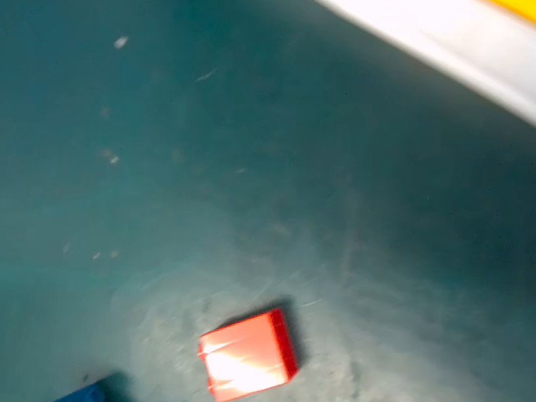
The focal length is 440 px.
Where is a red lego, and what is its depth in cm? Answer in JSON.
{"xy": [245, 350], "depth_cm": 21.0}
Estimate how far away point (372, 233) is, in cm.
21.0
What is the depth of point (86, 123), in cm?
25.3
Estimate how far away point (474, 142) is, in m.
0.200
